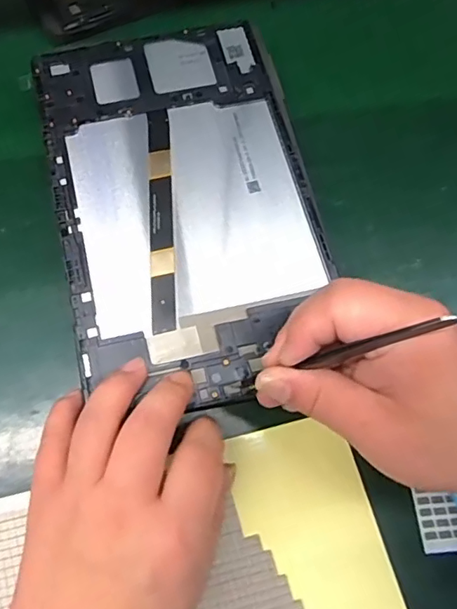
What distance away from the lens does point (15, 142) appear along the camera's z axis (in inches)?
12.55

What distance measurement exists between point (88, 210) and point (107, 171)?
2.8 centimetres

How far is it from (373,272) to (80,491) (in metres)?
0.217

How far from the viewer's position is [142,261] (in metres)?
0.293

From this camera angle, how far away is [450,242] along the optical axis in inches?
13.85

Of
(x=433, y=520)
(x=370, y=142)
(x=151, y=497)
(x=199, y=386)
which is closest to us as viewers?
(x=151, y=497)

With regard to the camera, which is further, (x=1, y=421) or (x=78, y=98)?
(x=78, y=98)

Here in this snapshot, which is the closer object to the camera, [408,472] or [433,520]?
[408,472]

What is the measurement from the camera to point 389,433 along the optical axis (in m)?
0.234

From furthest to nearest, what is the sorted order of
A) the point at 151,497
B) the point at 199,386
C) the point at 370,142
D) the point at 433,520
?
the point at 370,142 → the point at 433,520 → the point at 199,386 → the point at 151,497

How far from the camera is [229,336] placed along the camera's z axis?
28.8cm

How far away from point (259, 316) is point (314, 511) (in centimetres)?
10.8

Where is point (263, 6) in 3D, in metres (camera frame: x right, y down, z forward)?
(0.027, -0.239, 0.398)

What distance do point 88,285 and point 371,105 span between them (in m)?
0.248

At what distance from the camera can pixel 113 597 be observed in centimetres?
21.3

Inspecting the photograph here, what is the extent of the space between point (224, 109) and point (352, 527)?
0.252 m

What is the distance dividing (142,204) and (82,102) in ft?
0.268

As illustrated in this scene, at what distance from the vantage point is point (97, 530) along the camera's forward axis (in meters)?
0.222

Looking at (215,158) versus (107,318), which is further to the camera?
(215,158)

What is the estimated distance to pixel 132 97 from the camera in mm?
316

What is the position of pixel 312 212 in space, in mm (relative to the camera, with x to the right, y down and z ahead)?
(48, -58, 318)

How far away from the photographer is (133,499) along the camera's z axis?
0.225 metres

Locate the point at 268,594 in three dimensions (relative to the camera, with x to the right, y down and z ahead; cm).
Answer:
(1.7, 14.4, 28.5)
